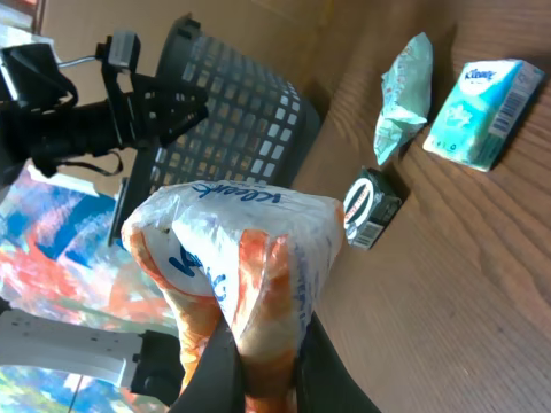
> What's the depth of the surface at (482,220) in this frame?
26.6cm
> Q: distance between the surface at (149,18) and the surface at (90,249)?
68.2cm
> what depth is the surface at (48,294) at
114.6cm
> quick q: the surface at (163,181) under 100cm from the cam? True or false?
true
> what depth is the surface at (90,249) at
110.2cm
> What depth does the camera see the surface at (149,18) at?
82.1cm
